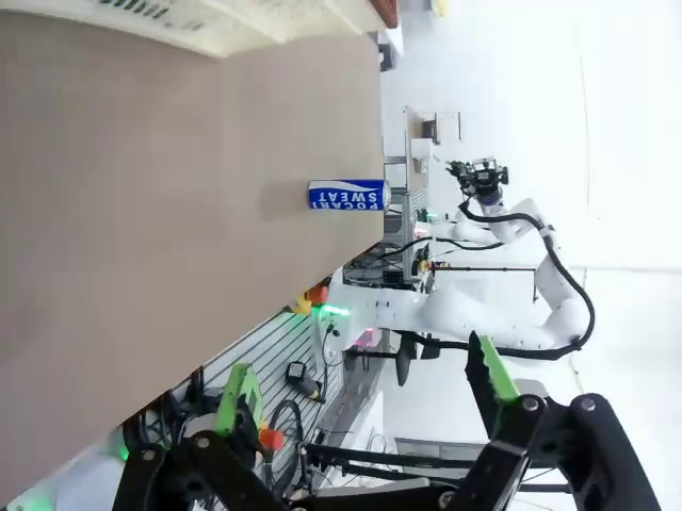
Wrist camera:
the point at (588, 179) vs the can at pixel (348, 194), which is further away The point at (588, 179) sits farther back.
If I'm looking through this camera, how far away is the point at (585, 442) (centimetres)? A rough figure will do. Its depth is about 8 centimetres.
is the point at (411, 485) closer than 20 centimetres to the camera Yes.
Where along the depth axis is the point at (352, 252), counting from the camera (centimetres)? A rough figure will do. 88 centimetres, roughly.
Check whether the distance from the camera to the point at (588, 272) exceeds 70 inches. Yes.
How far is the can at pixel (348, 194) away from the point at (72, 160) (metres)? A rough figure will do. Somewhere around 0.44 metres.
